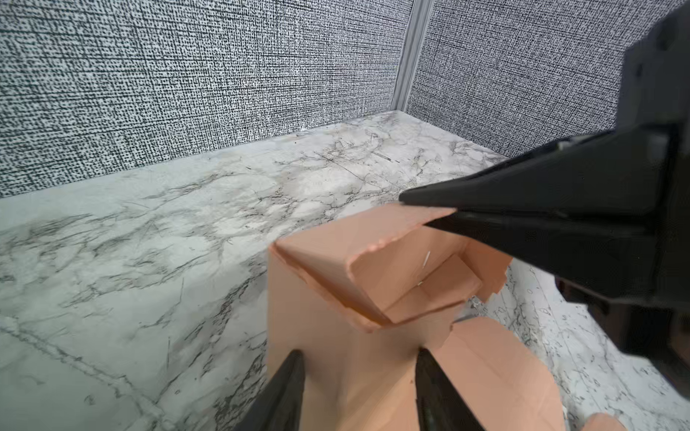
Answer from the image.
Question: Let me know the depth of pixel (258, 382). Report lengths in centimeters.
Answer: 16.3

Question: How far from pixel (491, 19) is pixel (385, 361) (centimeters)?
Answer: 73.6

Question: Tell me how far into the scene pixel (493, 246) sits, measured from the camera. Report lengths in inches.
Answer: 3.5

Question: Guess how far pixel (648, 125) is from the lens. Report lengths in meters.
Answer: 0.061

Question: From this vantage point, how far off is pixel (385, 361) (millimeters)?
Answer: 83

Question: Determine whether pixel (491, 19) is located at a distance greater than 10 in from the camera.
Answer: yes

